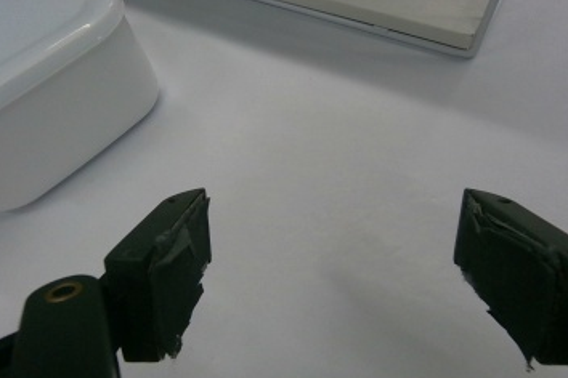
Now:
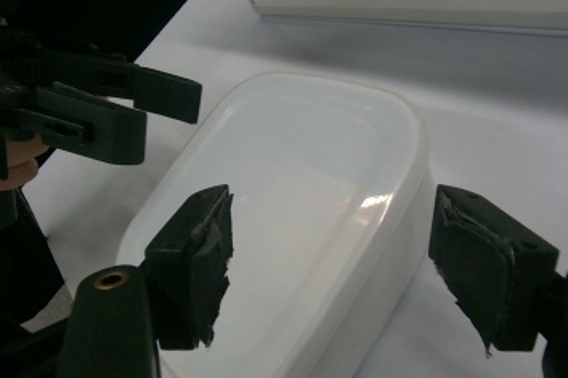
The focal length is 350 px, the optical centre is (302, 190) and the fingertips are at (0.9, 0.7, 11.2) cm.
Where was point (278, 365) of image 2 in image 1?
out of view
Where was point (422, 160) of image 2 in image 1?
[117, 7]
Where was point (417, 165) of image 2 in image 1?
[114, 9]
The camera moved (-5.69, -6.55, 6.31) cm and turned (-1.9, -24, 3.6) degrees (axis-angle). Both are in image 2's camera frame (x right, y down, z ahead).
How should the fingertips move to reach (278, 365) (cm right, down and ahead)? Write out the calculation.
Match in image 1: out of view, so can't triangulate
Depth by eye ≈ 10.1 cm
Right of the camera = (x − centre x) × depth / focal length = (278 − 302) × 10.1 / 350 = -0.7 cm
Down from the camera = (y − centre y) × depth / focal length = (365 − 190) × 10.1 / 350 = 5.0 cm
From the fingertips = (right, down, depth) − fingertips = (-0.7, 5.0, 10.1) − (0.9, 0.7, 11.2) = (-1.6, 4.3, -1.1) cm
Would closing now pinch that exact spot? no
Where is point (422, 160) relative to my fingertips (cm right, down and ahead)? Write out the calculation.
Match in image 1: (117, 7)
Lens distortion: small
With the camera's turn undone = (117, 7) rotated by (1.9, 24, -3.6) degrees = (267, 22)
Parallax in x = 267 − 422 = -155 px
Pixels from centre = 267 − 302 = -35 px
Depth = (focal length × move right − pixels from centre × move ahead) / parallax = (350 × (-5.69) − (-35) × 6.31) / (-155) = (-1991.5 − (-220.85)) / (-155) = -1770.65 / (-155) = 11.4 cm
Right of the camera = (x − centre x) × depth / focal length = (422 − 302) × 11.4 / 350 = 3.9 cm
Down from the camera = (y − centre y) × depth / focal length = (160 − 190) × 11.4 / 350 = -1.0 cm
From the fingertips = (right, down, depth) − fingertips = (3.9, -1.0, 11.4) − (0.9, 0.7, 11.2) = (3.0, -1.7, 0.2) cm
Would closing now pinch that exact spot? maybe
